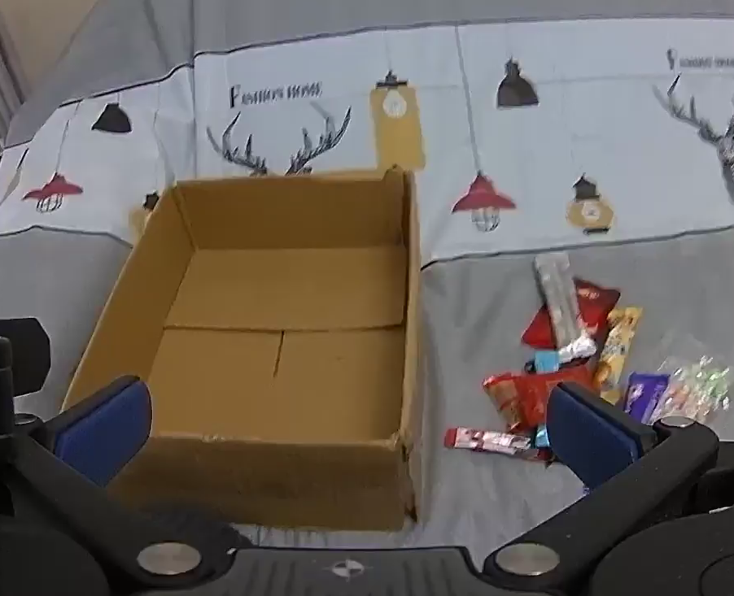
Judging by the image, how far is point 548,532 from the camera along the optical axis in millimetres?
66

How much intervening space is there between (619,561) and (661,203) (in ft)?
2.441

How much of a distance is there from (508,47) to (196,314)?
523 millimetres

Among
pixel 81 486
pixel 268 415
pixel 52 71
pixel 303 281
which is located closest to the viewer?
pixel 81 486

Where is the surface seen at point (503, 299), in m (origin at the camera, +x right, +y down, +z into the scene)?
(0.150, 0.003, 0.659)

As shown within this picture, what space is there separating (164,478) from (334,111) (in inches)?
19.53

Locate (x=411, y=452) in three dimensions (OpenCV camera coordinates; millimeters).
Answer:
(33, 116, 446)

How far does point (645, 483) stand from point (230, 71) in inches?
31.21

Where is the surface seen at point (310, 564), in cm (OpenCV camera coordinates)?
(-0.6, 2.8, 5.9)

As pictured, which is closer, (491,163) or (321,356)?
(321,356)

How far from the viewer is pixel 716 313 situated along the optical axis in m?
0.585

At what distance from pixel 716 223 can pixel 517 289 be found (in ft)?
0.943

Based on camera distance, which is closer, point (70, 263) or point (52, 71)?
point (70, 263)

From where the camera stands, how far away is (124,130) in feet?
2.476

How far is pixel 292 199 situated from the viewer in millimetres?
674

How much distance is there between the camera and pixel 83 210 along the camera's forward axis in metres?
0.639

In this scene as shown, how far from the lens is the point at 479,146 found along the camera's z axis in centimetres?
74.4

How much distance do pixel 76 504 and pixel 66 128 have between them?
0.841 m

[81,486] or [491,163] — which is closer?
[81,486]

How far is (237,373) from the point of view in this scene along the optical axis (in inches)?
23.65

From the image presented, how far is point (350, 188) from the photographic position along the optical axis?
0.657 m

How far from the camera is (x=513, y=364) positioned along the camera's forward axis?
59.1 centimetres

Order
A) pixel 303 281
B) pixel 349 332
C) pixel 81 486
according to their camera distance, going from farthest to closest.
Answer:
pixel 303 281
pixel 349 332
pixel 81 486
